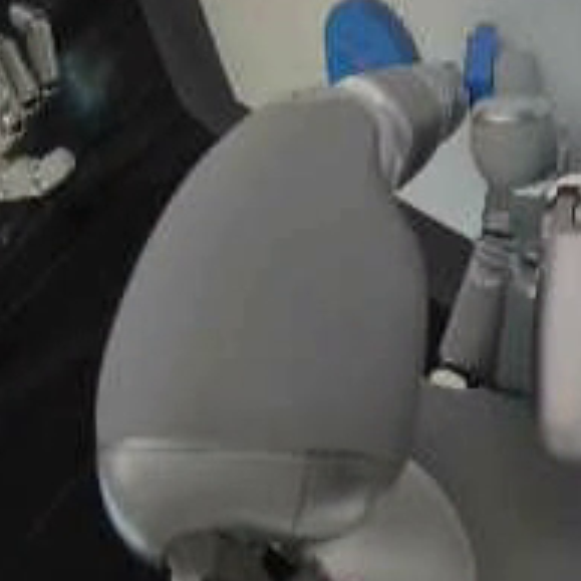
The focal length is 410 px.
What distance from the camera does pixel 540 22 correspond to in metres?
0.101

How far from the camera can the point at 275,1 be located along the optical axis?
0.236 m

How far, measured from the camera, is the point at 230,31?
0.333 m

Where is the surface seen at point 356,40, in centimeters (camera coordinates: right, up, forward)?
(2.7, 8.8, 16.5)

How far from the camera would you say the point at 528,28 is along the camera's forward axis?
0.348 feet

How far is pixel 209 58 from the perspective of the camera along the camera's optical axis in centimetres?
43.5

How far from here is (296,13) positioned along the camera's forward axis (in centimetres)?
22.4

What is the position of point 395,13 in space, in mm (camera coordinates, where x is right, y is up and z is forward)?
(43, 96, 155)

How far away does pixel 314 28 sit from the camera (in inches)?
8.59

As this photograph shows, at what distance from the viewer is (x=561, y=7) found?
0.299ft

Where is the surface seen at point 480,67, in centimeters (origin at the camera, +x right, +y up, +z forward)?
(5.8, 5.4, 10.9)

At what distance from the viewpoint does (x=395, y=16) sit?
0.155 metres
